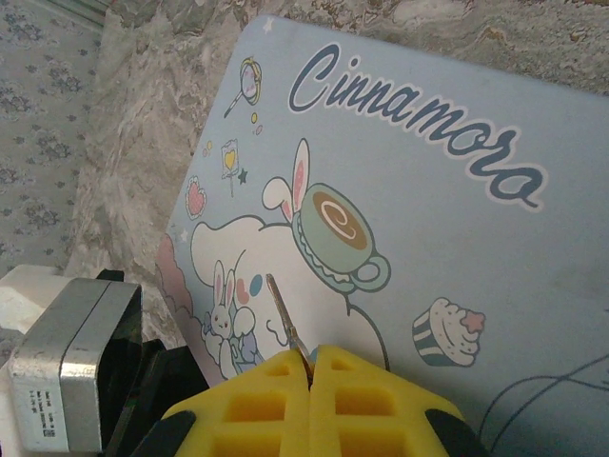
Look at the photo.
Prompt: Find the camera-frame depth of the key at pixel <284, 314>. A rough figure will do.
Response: Around 0.11 metres

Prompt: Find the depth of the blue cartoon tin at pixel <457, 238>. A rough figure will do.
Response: Around 0.08 metres

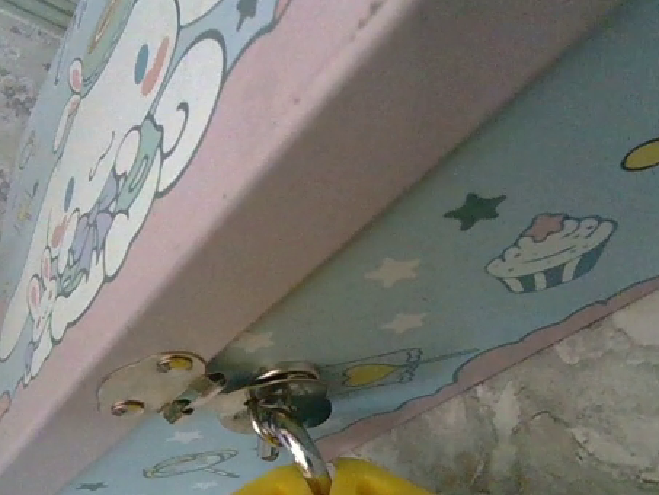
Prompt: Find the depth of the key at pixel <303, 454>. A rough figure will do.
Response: Around 0.08 metres

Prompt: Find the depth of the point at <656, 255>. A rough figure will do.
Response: Around 0.08 metres

